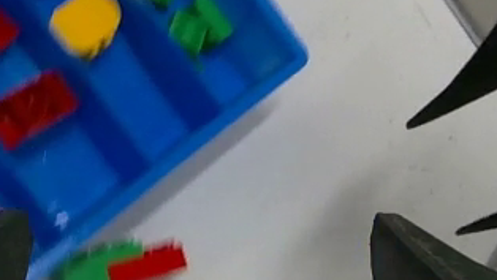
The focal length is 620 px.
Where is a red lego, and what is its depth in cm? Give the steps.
Pixel: (21, 114)
Endpoints: (19, 89), (44, 129)
Size in pixels = sqrt((44 - 19)^2 + (129 - 89)^2) = 47 px
True size ≈ 3.4 cm
Distance = focal length * true size / size in pixels = 620 * 3.4 / 47 = 44.9 cm
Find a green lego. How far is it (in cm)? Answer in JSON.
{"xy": [81, 277], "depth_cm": 43.5}
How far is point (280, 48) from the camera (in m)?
0.532
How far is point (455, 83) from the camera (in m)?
0.390
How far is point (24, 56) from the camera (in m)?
0.483
